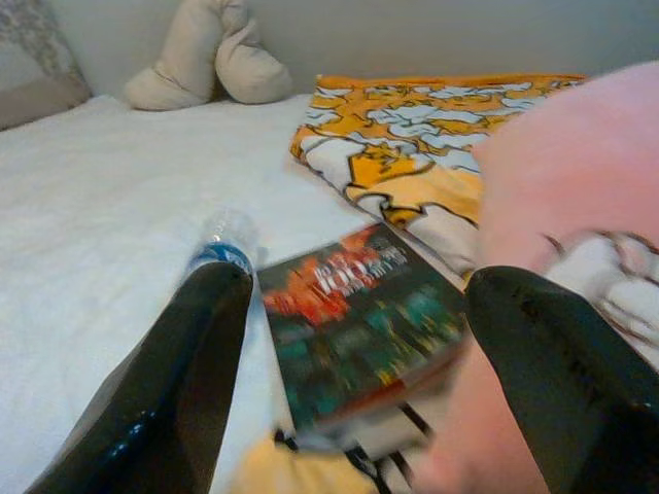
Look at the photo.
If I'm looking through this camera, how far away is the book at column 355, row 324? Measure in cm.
31.4 cm
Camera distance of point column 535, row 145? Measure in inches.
12.1 in
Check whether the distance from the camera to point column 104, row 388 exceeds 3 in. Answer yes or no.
no
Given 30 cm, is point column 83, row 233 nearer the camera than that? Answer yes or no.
no
